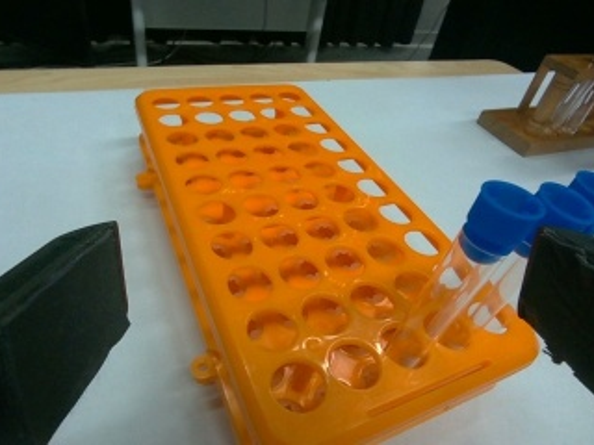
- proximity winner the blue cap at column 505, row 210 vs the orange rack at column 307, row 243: the blue cap
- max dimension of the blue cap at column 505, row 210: 2.2 centimetres
